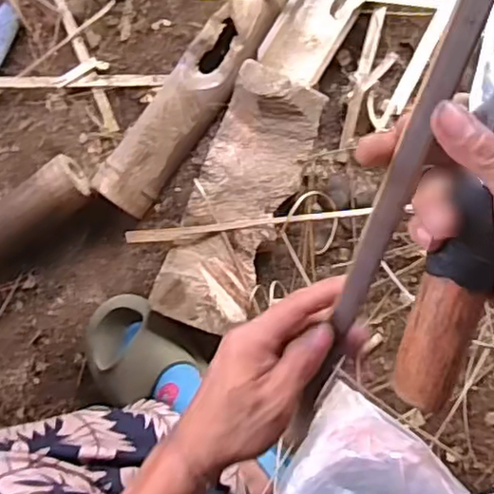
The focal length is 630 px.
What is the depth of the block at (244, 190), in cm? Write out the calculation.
Edges: (292, 80), (193, 327)
Actual size ≈ 29.7 cm
Size in the image = √((292 - 193)² + (327 - 80)²) = 266 px
Depth = focal length × actual size / size in the image = 630 × 29.7 / 266 = 70.3 cm
